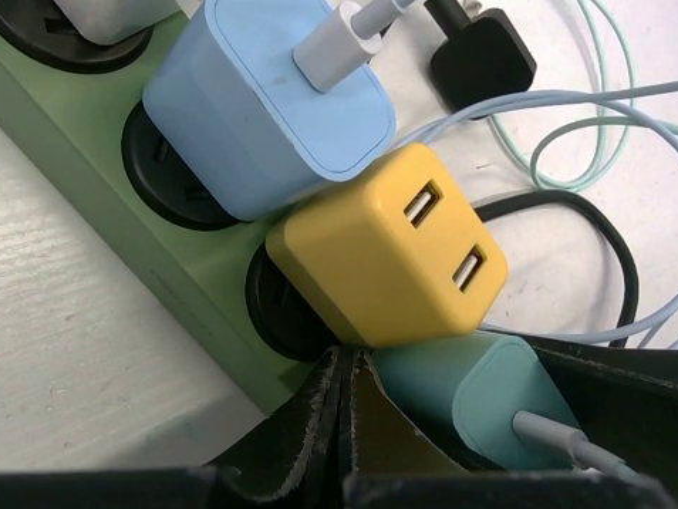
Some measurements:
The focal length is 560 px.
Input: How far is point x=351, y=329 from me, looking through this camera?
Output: Approx. 5.3 inches
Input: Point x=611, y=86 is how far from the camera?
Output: Approx. 12.5 inches
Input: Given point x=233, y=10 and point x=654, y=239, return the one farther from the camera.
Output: Point x=654, y=239
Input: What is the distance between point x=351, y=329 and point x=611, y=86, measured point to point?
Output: Approx. 10.6 inches
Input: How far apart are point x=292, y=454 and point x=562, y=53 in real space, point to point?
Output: Approx. 11.1 inches
